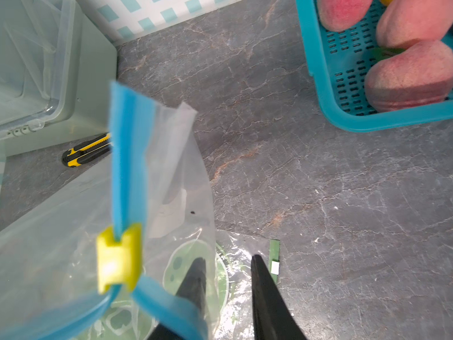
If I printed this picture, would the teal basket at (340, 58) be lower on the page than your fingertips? No.
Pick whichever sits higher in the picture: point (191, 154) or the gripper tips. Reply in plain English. Point (191, 154) is higher in the picture.
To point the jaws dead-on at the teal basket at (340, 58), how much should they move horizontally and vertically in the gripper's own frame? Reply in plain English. The gripper should go 167 mm to the right and 93 mm up.
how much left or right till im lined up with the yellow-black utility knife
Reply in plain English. Close to 289 mm to the left.
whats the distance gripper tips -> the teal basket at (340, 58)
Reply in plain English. That's about 324 mm.
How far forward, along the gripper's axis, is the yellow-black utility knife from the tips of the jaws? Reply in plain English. 299 mm ahead.
